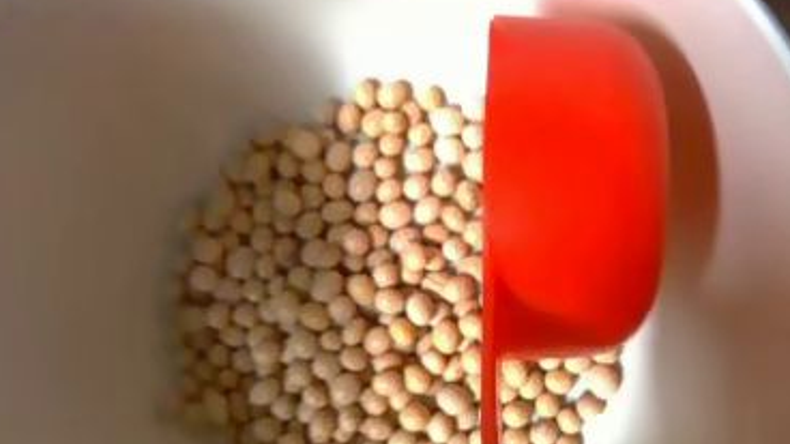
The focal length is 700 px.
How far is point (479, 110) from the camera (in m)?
0.169
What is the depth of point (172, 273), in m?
0.172
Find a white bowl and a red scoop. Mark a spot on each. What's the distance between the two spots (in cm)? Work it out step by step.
White bowl: at (1, 222), depth ≈ 13.3 cm
Red scoop: at (572, 179), depth ≈ 10.4 cm
Difference across the image ≈ 10.6 cm
Depth difference = 13.3 - 10.4 = 2.9 cm
Distance = √(difference across the image² + depth difference²) = √(10.6² + 2.9²) = 11.0 cm
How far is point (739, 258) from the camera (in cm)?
13.0
